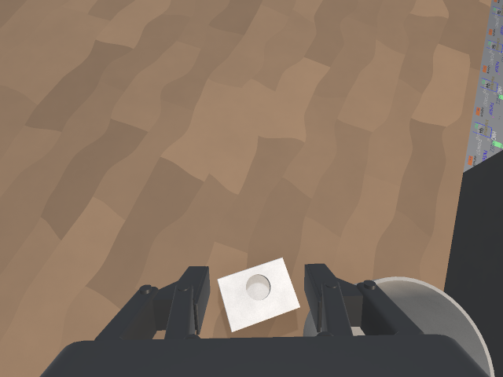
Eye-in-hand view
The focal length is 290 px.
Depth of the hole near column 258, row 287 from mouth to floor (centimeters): 0.8
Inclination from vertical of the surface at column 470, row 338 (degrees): 0
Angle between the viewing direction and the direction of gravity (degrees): 22
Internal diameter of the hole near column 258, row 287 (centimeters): 2.3
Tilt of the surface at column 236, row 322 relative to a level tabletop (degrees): 0
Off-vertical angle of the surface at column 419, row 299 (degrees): 1
